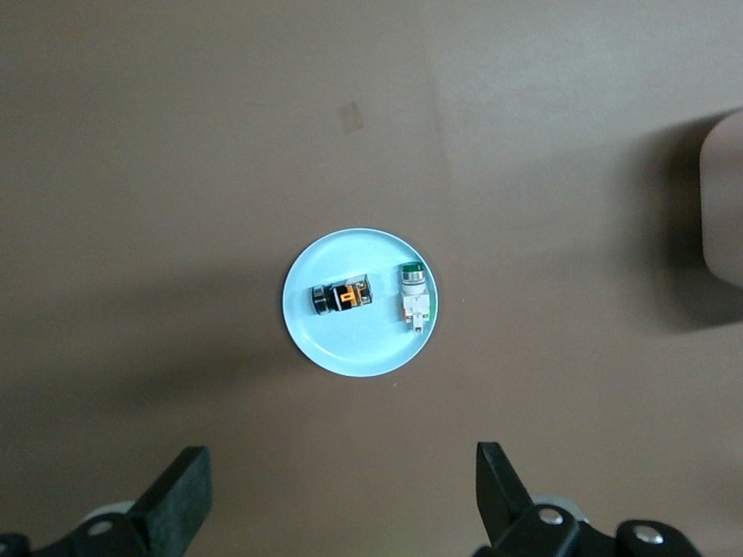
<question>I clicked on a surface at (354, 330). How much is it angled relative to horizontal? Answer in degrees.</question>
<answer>2</answer>
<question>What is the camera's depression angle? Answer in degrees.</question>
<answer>77</answer>
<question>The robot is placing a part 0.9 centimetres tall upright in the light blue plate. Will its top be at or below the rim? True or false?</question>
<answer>true</answer>
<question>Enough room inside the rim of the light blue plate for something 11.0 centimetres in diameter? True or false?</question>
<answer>true</answer>
